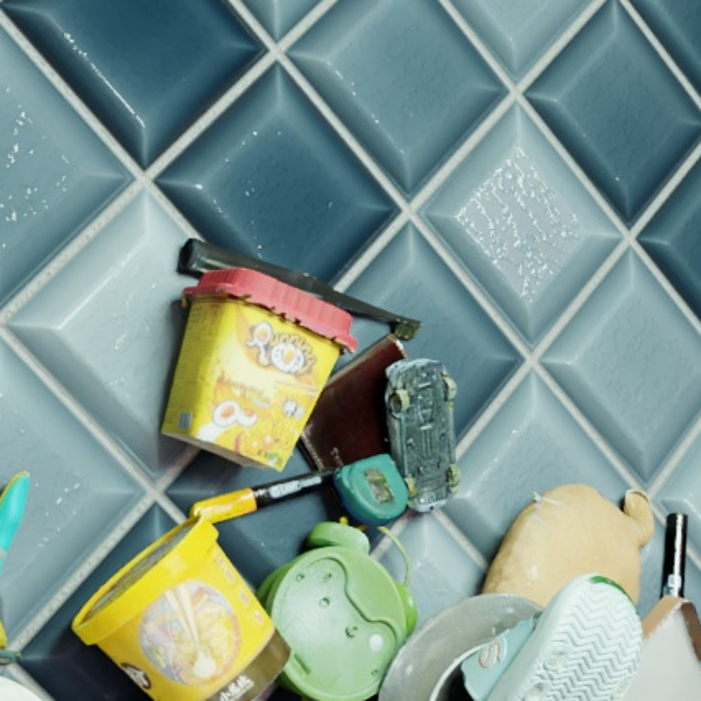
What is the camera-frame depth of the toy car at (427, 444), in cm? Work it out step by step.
Opposite edges: (418, 357), (426, 512)
Actual span across the line of sight ≈ 12.2 cm
Apparent span = √((426 − 418)² + (512 − 357)²) = 155 px
Focal length ≈ 1510 px
Depth = focal length × actual span / apparent span = 1510 × 12.2 / 155 = 118.9 cm
